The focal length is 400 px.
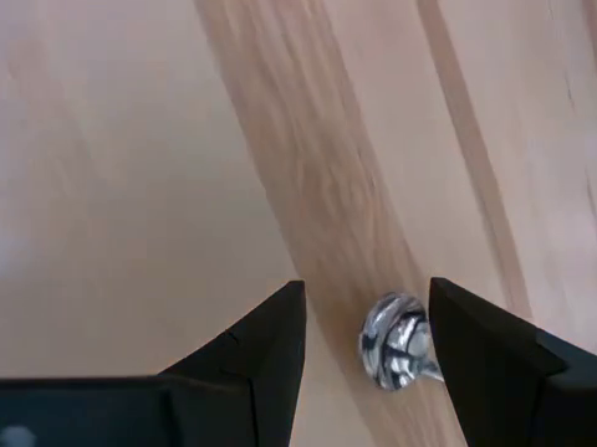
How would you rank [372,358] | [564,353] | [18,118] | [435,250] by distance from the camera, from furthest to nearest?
[435,250], [372,358], [18,118], [564,353]

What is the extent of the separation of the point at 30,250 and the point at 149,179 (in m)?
0.035

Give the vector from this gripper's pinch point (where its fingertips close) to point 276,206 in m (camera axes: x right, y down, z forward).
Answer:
(-0.026, -0.026, 0.027)

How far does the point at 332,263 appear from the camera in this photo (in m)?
0.143

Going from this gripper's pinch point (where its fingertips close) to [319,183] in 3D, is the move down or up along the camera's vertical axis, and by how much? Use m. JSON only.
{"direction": "up", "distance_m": 0.034}

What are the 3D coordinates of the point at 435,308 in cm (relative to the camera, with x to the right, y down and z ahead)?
(3.4, 2.1, 9.7)

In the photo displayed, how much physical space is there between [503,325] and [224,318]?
0.083 meters

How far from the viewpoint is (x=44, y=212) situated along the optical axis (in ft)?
0.361

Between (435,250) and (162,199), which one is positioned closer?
(162,199)

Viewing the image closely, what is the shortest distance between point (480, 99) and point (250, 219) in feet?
0.390

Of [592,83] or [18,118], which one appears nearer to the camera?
[18,118]

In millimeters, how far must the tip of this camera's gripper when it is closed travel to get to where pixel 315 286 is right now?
34

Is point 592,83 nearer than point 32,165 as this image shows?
No

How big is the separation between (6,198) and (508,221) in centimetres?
18.6

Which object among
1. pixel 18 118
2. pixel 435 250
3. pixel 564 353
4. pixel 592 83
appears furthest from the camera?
pixel 592 83

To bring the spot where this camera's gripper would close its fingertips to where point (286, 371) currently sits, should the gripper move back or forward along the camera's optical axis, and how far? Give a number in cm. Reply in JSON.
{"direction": "back", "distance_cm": 2.9}

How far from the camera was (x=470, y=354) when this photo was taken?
77mm

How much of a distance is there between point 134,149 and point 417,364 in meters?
0.112

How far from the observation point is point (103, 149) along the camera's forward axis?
0.116 meters

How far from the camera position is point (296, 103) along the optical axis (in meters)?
0.139

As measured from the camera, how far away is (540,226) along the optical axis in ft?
0.622

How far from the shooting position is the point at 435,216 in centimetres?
16.2

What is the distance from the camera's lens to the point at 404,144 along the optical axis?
15.7 cm

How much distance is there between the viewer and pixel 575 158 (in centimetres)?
20.3

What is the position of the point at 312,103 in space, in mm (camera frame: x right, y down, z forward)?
(5, -42, 141)

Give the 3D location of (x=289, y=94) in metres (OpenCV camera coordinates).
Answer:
(-0.003, -0.044, 0.138)
